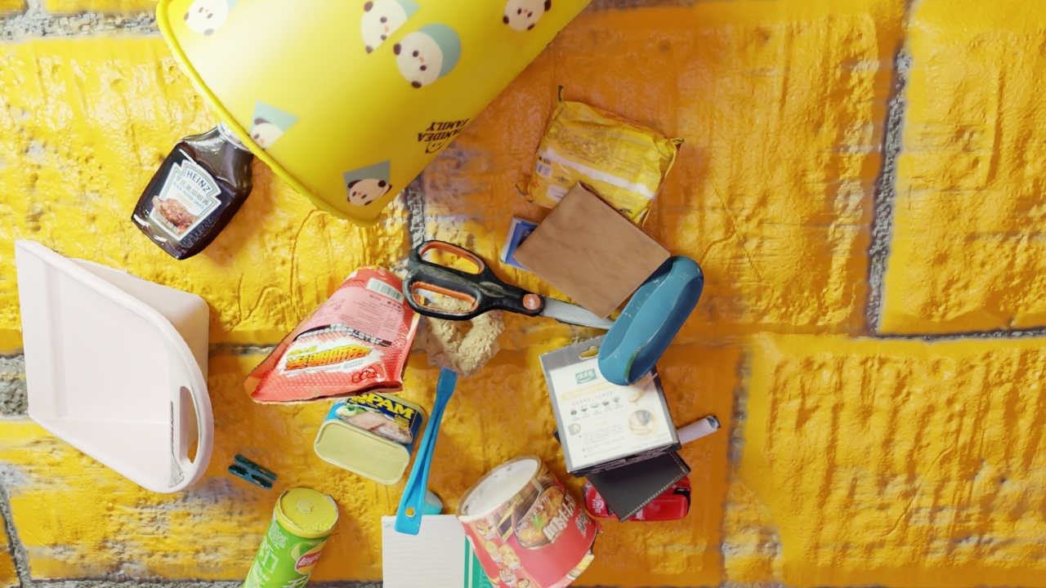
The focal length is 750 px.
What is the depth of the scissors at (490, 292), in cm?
74.8
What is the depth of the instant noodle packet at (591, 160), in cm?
70.0
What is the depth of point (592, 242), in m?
0.702
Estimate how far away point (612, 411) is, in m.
0.738
